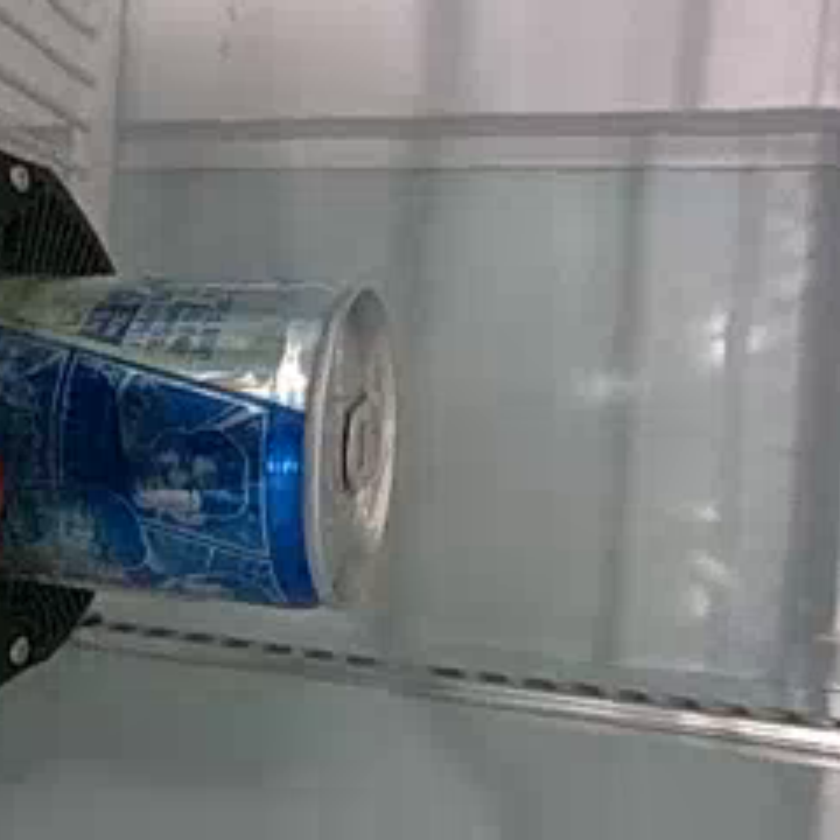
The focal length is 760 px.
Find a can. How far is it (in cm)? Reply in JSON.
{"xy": [92, 428], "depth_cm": 11.6}
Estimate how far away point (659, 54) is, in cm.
24.9
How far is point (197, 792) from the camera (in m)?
0.167
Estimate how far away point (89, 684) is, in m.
0.227
